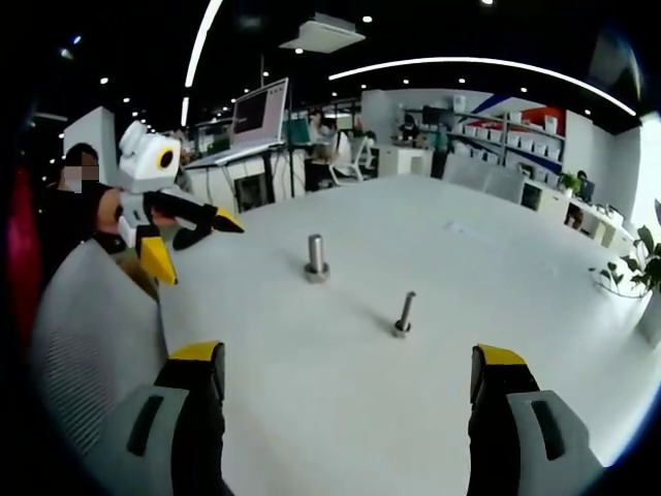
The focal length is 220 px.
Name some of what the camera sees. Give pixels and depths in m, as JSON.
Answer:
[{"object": "small bolt", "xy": [405, 319], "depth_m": 0.213}, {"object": "large bolt", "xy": [317, 259], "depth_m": 0.297}]

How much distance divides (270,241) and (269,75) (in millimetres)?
4898

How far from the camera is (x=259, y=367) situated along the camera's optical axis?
0.19 m

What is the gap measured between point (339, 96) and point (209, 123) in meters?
3.05

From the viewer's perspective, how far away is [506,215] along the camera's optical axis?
0.59 meters

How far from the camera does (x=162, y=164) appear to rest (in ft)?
0.60

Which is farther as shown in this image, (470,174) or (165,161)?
(470,174)

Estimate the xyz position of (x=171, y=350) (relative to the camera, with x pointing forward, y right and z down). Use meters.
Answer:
(0.187, -0.201, 0.118)

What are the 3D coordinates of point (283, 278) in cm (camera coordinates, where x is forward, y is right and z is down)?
(31.8, -8.2, 3.9)

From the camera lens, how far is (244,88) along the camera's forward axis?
11.793 feet

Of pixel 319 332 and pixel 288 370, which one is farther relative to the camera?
pixel 319 332

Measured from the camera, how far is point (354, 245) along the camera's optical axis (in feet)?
1.32

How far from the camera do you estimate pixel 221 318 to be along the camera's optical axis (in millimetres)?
242

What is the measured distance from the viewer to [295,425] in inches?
5.49

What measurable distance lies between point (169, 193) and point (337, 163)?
2.21 metres

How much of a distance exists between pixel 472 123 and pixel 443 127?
903 millimetres

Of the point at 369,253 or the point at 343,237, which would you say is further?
the point at 343,237

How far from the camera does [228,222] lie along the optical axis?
0.26 meters
